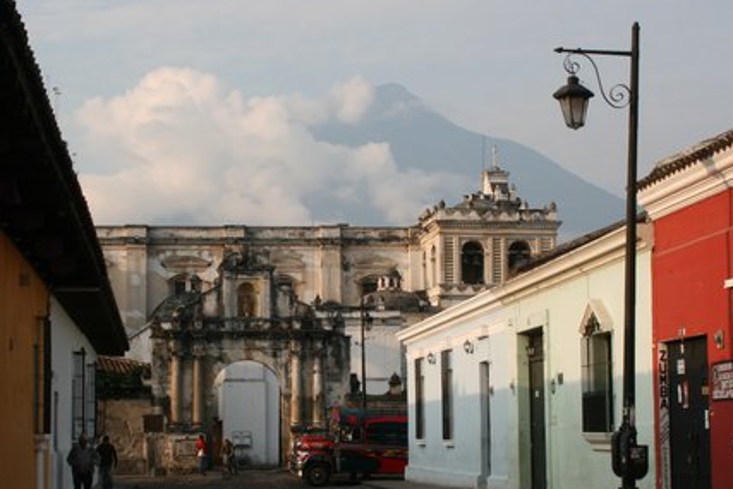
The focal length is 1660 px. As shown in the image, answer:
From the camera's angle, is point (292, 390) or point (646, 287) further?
point (292, 390)

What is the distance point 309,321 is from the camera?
62033mm

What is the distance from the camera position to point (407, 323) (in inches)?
2754

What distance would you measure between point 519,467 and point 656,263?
9227 mm

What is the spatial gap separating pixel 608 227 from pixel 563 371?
2.91m

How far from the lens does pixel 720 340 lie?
62.4 ft

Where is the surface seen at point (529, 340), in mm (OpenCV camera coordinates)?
(2908, 1715, 29617)

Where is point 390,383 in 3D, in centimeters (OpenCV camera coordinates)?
(90, 519, 6186)

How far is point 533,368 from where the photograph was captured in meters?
29.5

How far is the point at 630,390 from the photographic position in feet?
60.0

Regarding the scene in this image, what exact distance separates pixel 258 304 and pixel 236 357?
2505 mm

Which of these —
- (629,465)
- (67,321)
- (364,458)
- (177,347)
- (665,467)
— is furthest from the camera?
(177,347)

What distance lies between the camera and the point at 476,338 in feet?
110

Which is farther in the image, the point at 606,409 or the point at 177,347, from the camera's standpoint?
the point at 177,347

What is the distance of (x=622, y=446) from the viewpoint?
59.9 feet

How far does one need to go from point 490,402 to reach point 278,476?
2194 centimetres

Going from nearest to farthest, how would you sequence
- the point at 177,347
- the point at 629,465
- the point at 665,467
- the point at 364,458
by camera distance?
1. the point at 629,465
2. the point at 665,467
3. the point at 364,458
4. the point at 177,347

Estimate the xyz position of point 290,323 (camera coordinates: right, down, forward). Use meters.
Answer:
(-2.81, 2.93, 61.49)

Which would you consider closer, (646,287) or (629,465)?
(629,465)

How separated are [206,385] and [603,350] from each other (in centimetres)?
3721

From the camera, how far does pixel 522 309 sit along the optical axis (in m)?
29.5

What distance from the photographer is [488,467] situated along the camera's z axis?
33139 mm

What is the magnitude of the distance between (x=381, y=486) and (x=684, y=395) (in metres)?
18.7
